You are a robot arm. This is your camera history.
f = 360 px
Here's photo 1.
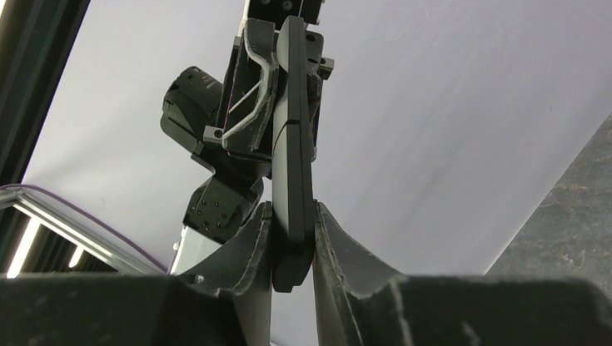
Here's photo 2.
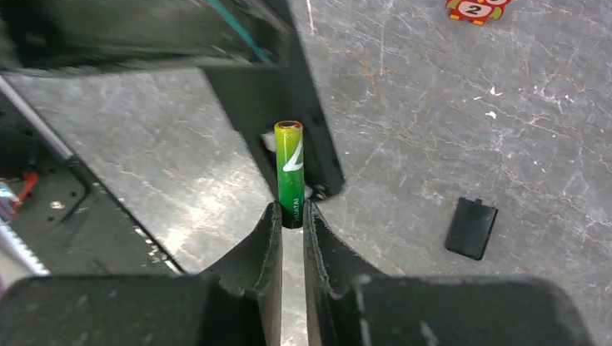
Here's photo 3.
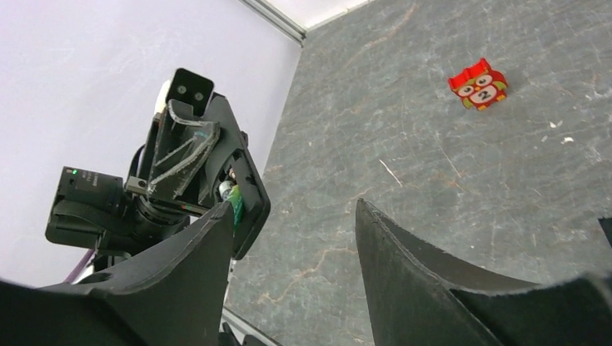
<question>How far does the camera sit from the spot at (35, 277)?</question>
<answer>Approximately 642 millimetres.</answer>
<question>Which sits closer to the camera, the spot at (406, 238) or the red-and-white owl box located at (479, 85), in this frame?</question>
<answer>Should be the spot at (406, 238).</answer>
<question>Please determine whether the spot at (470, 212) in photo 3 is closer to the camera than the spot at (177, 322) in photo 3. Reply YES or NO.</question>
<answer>NO</answer>
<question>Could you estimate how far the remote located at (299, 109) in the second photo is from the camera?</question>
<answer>The remote located at (299, 109) in the second photo sits about 142 millimetres away.</answer>
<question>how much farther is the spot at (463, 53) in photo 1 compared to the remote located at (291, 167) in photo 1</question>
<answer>Around 525 millimetres deeper.</answer>
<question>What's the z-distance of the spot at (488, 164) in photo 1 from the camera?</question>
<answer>695 millimetres from the camera.</answer>
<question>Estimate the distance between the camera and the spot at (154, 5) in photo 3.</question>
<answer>That's 769 millimetres.</answer>
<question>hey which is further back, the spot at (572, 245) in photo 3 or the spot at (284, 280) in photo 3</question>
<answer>The spot at (284, 280) in photo 3, I'd say.</answer>
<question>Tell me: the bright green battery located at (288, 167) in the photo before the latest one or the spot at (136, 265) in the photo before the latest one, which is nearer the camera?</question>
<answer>That would be the bright green battery located at (288, 167) in the photo before the latest one.</answer>
